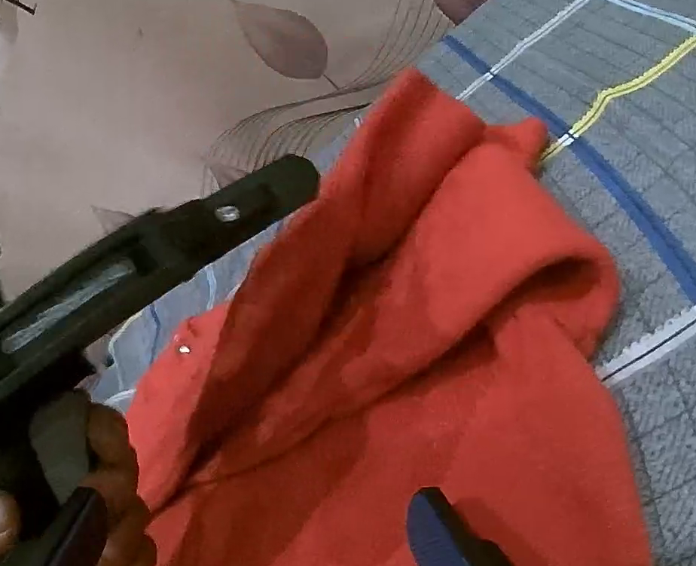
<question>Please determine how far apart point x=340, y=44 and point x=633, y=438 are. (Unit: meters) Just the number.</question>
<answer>0.35</answer>
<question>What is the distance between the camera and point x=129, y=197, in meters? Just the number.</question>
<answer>0.45</answer>
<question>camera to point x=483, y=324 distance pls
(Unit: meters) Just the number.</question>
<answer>0.15</answer>
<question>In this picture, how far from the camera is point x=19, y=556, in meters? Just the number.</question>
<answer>0.06</answer>
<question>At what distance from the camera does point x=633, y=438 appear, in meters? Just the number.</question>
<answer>0.10</answer>
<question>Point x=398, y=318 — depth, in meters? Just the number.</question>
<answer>0.17</answer>
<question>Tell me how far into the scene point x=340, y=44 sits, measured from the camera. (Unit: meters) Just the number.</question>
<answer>0.34</answer>
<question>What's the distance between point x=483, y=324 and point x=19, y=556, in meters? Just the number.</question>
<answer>0.14</answer>
